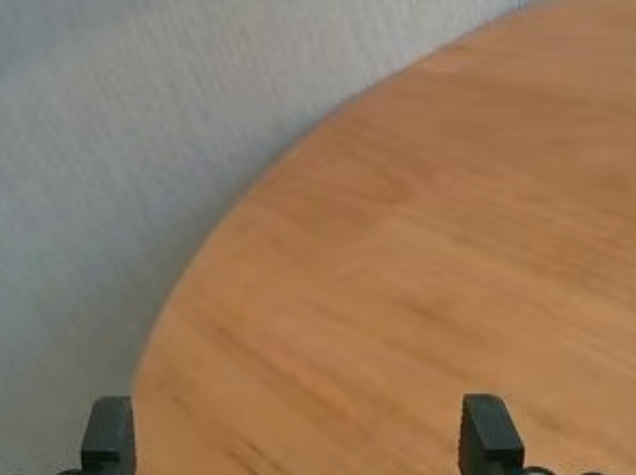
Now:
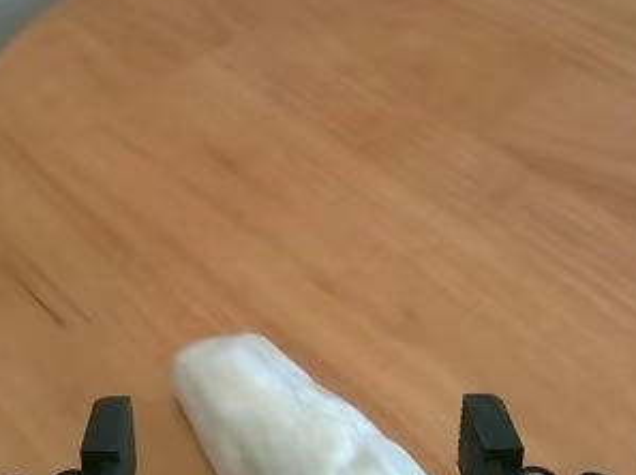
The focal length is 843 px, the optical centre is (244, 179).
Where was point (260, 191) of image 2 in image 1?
[463, 335]
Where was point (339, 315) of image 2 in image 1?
[568, 453]
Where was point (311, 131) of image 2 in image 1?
[506, 266]
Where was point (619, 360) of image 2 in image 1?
out of view
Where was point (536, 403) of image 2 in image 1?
out of view
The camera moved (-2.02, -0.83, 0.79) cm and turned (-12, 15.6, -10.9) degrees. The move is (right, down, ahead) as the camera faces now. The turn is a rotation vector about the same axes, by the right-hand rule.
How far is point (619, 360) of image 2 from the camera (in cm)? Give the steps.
Same point in image 1: out of view, so can't triangulate
Estimated depth ~ 29.3 cm
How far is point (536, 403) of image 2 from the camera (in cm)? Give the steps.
Same point in image 1: out of view, so can't triangulate
Estimated depth ~ 28.3 cm
